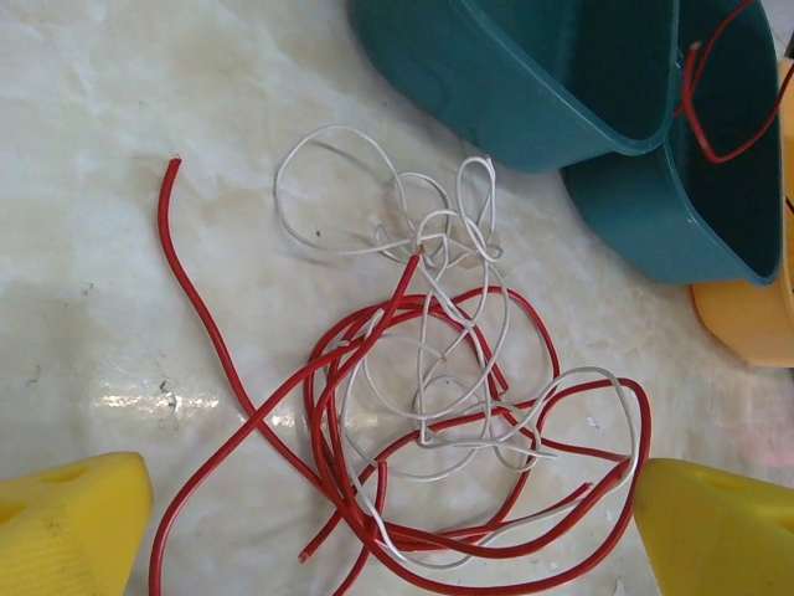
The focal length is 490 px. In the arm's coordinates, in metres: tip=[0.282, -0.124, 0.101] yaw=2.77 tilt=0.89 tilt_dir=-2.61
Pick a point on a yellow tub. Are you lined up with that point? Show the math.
Yellow tub: pixel (751, 317)
Where the gripper would land if lowered vertically: (241, 449)
Gap right in the image ≈ 0.350 m
Gap up in the image ≈ 0.076 m
Image right, in the arm's axes = (cos(yaw), sin(yaw)) = (cos(2.77), sin(2.77)) = (-0.932, 0.363)
Image up, in the arm's axes = (-sin(yaw), cos(yaw)) = (-0.363, -0.932)
Move = gap right · image right + gap up · image up = 0.350 · (-0.932, 0.363) + 0.076 · (-0.363, -0.932) = (-0.354, 0.056) m
Goal = tip + move = (0.282, -0.124) + (-0.354, 0.056) = (-0.072, -0.068) m
Length of the move = √((-0.354)² + 0.056²) = 0.358 m
Lined up (within 0.02 m)? 0.358 ≥ 0.02, so no
